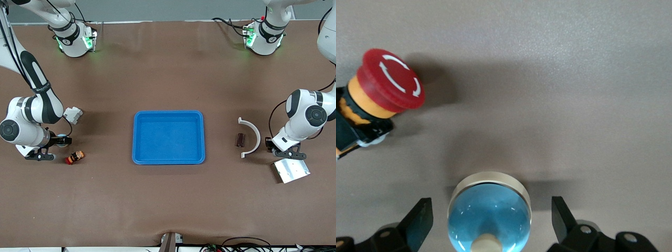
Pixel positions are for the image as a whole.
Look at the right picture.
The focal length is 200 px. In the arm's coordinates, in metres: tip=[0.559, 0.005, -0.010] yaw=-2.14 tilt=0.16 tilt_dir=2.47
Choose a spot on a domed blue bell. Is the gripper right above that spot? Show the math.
Domed blue bell: at (489, 212)
Spot straight below the gripper: (491, 200)
Error right in the picture ≈ 0.001 m
Error up in the picture ≈ 0.015 m (measured in the arm's xy plane; from this camera angle, the point appears below the landing spot)
Picture right, in the arm's axes = (cos(yaw), sin(yaw)) = (cos(-2.14), sin(-2.14)) = (-0.539, -0.842)
Picture up, in the arm's axes = (-sin(yaw), cos(yaw)) = (0.842, -0.539)
Move = error right * picture right + error up * picture up = 0.001 * (-0.539, -0.842) + 0.015 * (0.842, -0.539) = (0.012, -0.009) m
New position = tip + move = (0.559, 0.005) + (0.012, -0.009) = (0.571, -0.004) m
Length of the move = sqrt(0.012^2 + (-0.009)^2) = 0.015 m
Lined up (within 0.02 m)? 0.015 < 0.02, so yes
